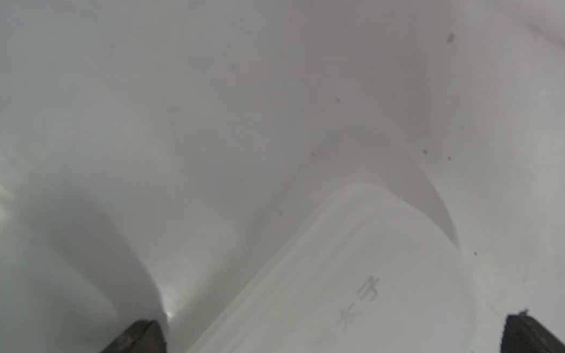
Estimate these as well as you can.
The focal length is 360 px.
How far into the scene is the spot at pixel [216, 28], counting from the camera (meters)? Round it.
0.09 meters.
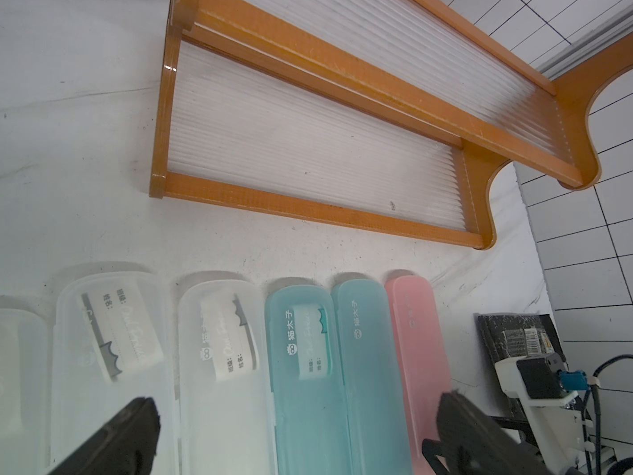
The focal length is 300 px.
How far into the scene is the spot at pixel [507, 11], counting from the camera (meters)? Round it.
0.60 meters.
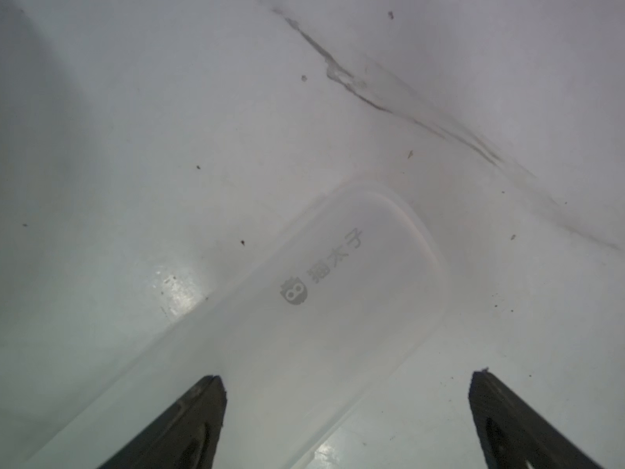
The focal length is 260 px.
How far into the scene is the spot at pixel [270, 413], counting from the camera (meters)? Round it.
0.13 meters.
